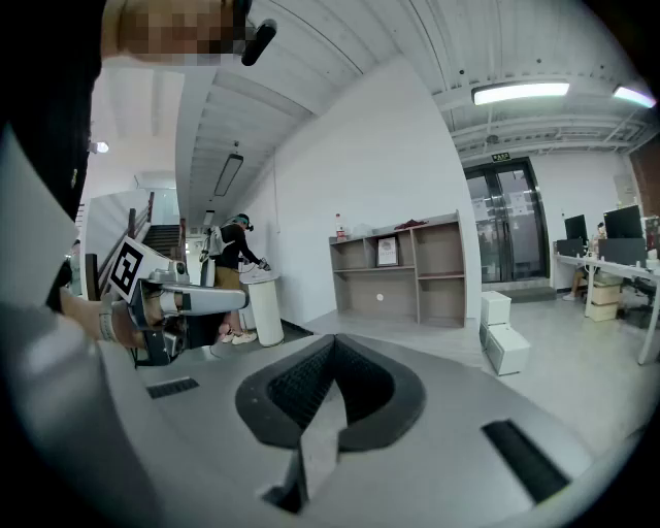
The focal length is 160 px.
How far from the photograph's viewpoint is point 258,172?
2.44 m

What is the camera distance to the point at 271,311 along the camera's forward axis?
1.61 m

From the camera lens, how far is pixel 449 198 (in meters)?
0.75

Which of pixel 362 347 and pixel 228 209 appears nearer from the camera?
pixel 362 347

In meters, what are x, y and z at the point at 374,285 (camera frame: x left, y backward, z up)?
(-0.308, -1.126, -0.188)

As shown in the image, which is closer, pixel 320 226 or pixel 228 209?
pixel 320 226

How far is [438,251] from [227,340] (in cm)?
232.2

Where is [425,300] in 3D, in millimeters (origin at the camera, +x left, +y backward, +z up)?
(-581, -885, -258)

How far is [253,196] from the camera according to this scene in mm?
2609

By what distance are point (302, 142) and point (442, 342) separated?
2208mm

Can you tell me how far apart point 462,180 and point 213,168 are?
3.34 m

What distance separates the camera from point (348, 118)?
3.704 ft

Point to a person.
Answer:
(235, 258)

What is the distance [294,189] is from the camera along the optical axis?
1.71 m

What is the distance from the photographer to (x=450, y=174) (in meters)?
0.72

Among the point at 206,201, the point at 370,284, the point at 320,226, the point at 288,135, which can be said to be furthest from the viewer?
the point at 206,201

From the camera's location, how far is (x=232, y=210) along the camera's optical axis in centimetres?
369.7

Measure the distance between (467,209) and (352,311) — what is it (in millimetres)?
1046
